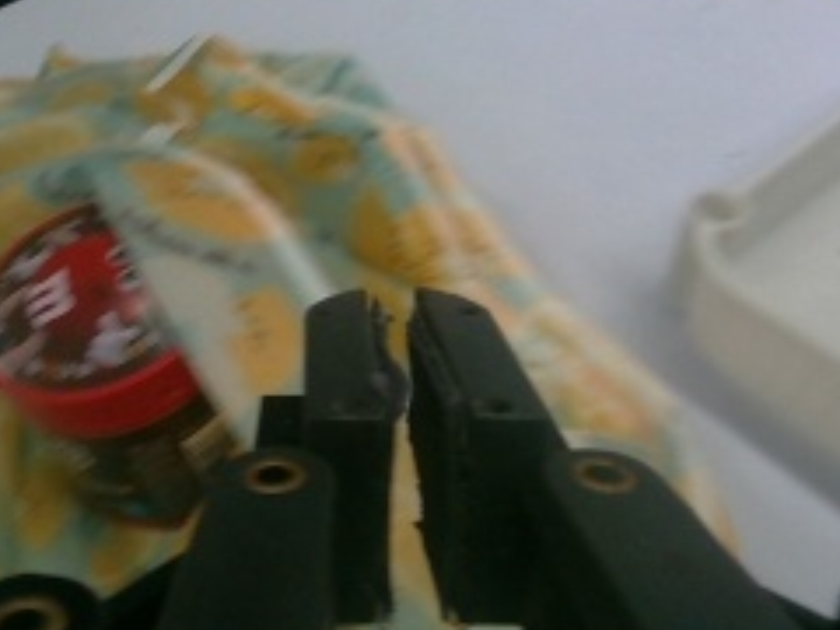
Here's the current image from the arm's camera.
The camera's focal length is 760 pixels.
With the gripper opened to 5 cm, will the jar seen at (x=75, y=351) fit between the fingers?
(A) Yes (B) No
A
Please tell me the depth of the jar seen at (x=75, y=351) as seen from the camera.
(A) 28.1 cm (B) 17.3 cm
B
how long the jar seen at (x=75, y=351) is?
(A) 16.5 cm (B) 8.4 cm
B
